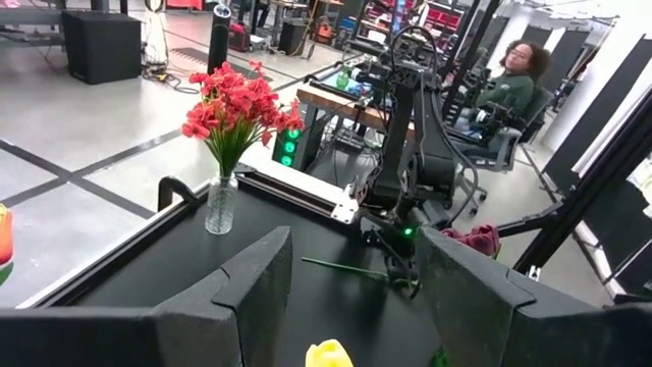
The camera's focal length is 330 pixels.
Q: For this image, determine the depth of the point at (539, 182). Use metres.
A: Somewhere near 3.819 metres.
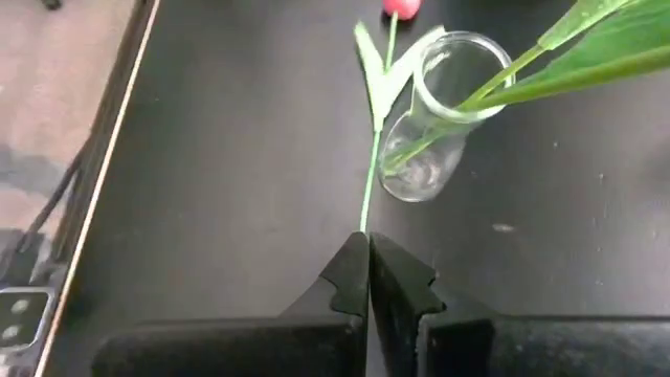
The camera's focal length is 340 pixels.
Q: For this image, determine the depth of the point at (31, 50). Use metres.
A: Somewhere near 1.383 metres.
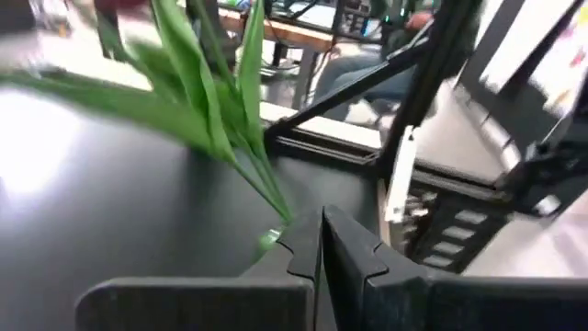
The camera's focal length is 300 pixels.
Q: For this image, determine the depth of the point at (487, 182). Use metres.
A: Somewhere near 0.555 metres.
